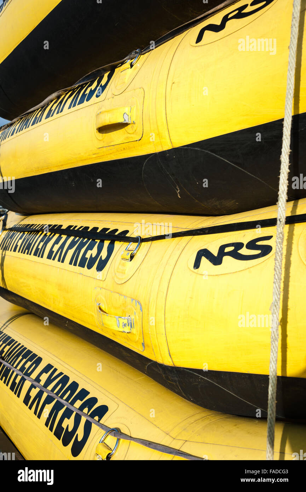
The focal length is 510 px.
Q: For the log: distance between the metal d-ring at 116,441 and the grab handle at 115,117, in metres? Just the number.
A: 0.716
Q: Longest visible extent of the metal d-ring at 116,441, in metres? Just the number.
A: 0.067
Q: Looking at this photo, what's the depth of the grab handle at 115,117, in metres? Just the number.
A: 1.164
